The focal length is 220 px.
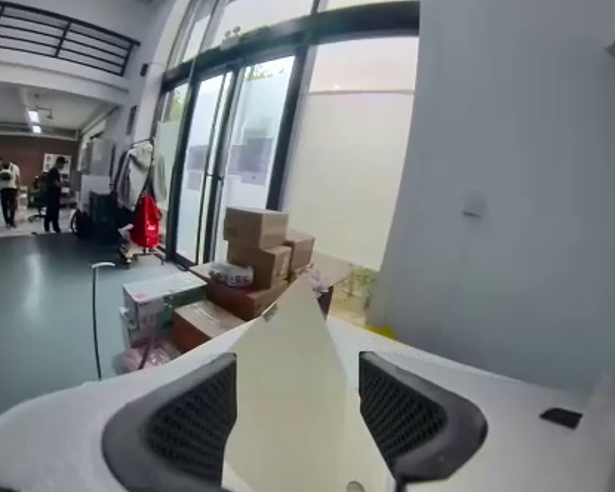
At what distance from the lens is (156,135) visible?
114.40 inches

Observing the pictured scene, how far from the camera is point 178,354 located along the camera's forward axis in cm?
72.9

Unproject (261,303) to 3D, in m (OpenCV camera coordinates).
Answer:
(-0.201, 0.251, 0.954)

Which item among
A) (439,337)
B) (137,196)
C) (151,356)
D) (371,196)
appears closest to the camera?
(151,356)

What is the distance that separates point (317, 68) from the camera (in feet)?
5.240

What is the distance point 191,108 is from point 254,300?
8.947 ft

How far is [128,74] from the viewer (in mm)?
2884

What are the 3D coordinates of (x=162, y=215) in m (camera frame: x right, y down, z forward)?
(-1.966, -0.415, 2.701)

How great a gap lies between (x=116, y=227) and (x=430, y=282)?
3878mm

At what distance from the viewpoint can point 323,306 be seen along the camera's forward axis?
616 mm

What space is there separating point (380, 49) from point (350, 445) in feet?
7.016

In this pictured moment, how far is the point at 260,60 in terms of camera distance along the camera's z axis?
181.3 centimetres

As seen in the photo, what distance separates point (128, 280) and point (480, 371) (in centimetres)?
278.8

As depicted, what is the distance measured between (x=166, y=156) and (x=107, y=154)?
1852mm

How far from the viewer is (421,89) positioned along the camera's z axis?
3.141 feet

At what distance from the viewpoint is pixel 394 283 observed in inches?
43.71

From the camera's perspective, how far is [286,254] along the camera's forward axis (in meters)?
1.153

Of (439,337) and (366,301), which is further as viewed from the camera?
(366,301)

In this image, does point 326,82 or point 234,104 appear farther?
point 234,104

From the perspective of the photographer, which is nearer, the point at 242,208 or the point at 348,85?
the point at 242,208

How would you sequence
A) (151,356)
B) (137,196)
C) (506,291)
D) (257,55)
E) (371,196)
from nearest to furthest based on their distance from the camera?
(151,356)
(506,291)
(371,196)
(257,55)
(137,196)

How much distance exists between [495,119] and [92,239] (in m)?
4.812

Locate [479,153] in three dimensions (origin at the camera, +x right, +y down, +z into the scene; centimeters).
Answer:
(81.6, -43.8, 87.3)
